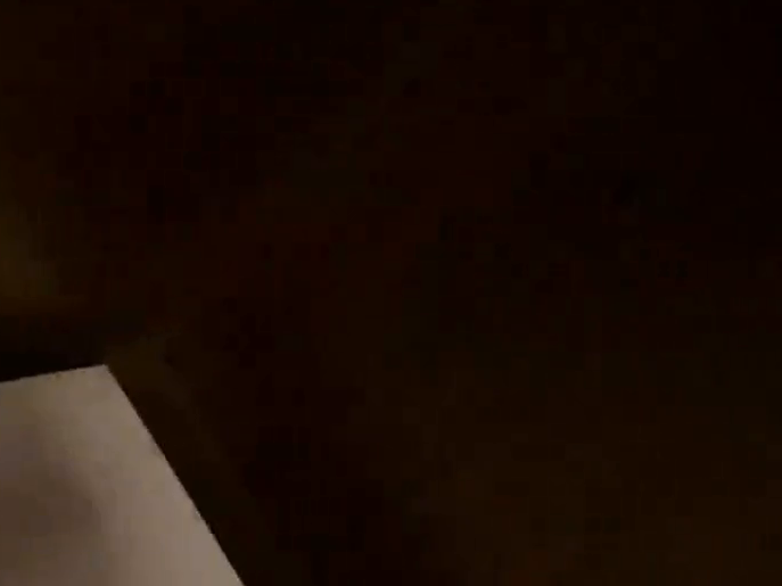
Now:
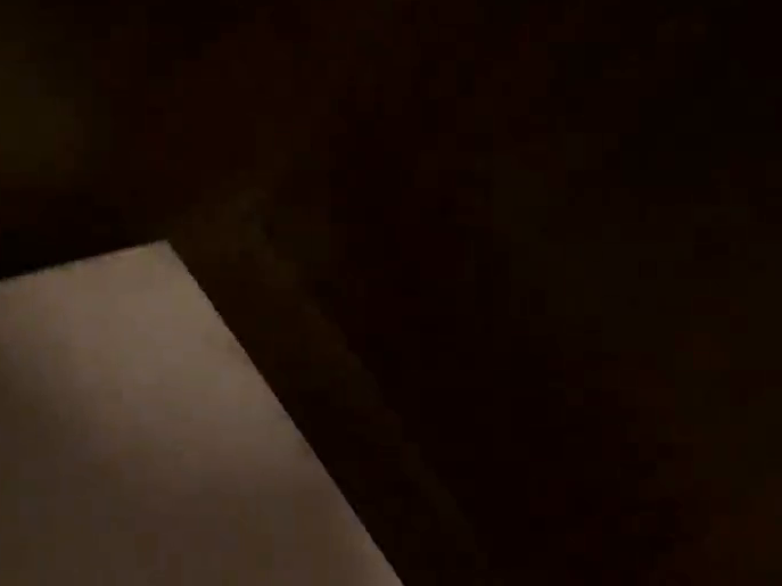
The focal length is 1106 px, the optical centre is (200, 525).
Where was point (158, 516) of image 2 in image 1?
[101, 551]
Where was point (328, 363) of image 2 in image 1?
[207, 461]
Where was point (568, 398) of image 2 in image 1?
[378, 494]
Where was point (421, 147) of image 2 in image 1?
[284, 312]
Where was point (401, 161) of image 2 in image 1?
[269, 320]
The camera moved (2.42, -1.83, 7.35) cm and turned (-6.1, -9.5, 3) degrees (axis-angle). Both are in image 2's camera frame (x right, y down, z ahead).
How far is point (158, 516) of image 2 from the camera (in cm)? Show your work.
Match in image 1: (101, 551)
Lens distortion: small
Without the rotation = (101, 551) rotated by (6.1, 9.5, -3) degrees = (283, 433)
Parallax in x = 283 - 158 = 125 px
Pixels from centre = 283 - 200 = 83 px
Depth = (focal length * move right - pixels from centre * move ahead) / parallax = (1106 * 2.42 - 83 * 7.35) / 125 = (2676.52 - 610.05) / 125 = 2066.47 / 125 = 16.5 cm
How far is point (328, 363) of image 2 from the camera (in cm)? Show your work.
Match in image 1: (207, 461)
Lens distortion: small
Without the rotation = (207, 461) rotated by (6.1, 9.5, -3) degrees = (387, 334)
Parallax in x = 387 - 328 = 59 px
Pixels from centre = 387 - 200 = 187 px
Depth = (focal length * move right - pixels from centre * move ahead) / parallax = (1106 * 2.42 - 187 * 7.35) / 59 = (2676.52 - 1374.45) / 59 = 1302.07 / 59 = 22.1 cm
